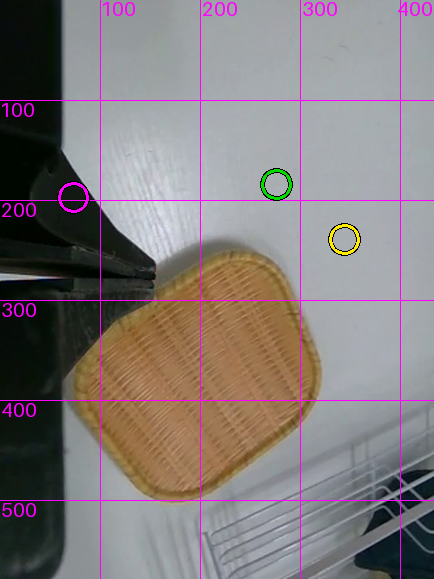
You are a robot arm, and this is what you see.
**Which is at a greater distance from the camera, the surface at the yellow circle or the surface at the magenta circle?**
the surface at the yellow circle

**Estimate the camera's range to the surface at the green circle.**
40.8 cm

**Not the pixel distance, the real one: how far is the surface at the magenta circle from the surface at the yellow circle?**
39.8 cm

